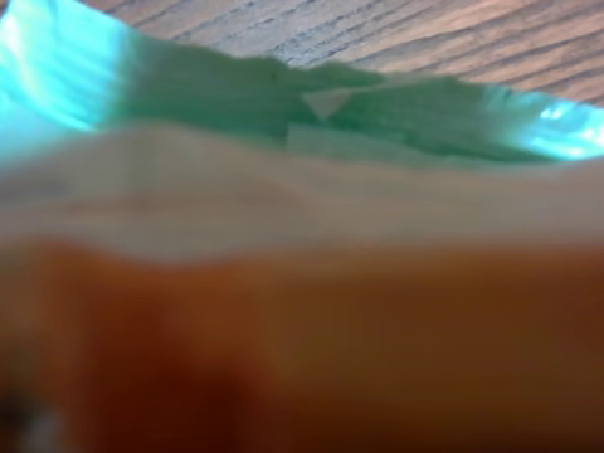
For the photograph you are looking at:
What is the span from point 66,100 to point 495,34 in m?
0.144

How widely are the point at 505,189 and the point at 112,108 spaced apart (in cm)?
13.9

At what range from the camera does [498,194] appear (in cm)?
14.5

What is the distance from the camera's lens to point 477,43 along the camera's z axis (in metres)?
0.136

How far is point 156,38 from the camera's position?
131mm

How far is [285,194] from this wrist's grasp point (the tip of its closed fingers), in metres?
0.066

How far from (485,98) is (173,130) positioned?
107mm

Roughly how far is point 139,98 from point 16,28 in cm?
4.1

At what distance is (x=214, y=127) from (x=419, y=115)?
71 mm

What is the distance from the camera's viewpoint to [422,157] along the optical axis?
145 mm

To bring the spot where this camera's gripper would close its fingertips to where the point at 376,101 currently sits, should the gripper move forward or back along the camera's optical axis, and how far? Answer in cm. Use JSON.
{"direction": "forward", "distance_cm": 4.3}

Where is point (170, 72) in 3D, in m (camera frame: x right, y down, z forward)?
(-0.043, -0.050, 0.134)

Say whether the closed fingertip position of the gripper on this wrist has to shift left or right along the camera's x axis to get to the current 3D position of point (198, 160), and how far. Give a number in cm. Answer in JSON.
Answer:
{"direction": "left", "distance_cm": 3.6}

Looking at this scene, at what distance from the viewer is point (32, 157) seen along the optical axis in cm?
13.6

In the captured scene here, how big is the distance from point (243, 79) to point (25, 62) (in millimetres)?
69

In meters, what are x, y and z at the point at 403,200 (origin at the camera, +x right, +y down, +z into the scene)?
(0.036, -0.009, 0.144)

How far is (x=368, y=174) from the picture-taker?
0.145 meters

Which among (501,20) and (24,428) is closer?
(24,428)

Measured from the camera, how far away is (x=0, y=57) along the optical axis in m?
0.130

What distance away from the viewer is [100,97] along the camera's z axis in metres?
0.135

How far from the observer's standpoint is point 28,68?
13.1cm

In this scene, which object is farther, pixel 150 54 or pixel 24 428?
pixel 150 54

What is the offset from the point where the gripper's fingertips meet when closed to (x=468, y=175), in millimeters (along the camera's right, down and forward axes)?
(59, -52, 51)

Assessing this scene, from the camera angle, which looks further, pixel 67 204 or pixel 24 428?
pixel 67 204

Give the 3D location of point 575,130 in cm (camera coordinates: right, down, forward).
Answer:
(9.7, -3.4, 14.1)
